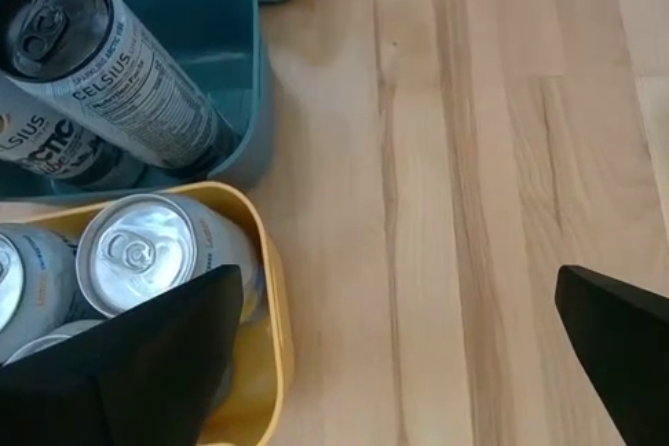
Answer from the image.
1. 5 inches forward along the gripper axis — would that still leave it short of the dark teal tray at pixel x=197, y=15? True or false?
True
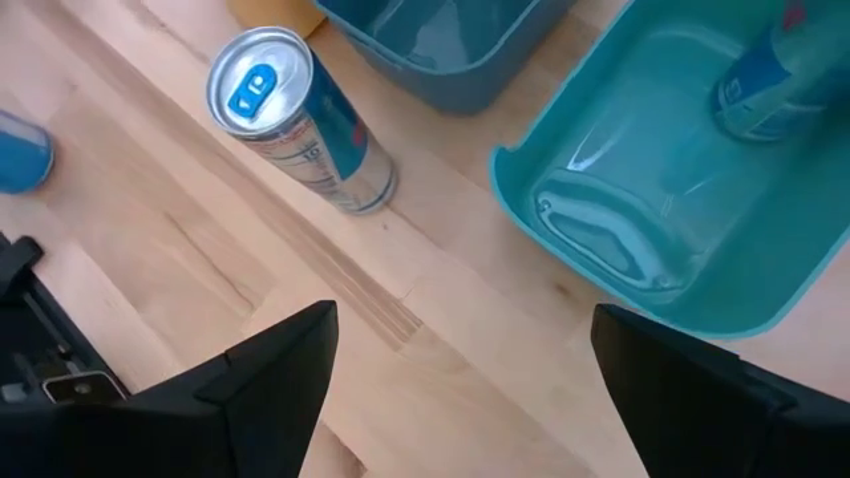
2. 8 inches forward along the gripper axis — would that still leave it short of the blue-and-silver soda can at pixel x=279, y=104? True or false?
False
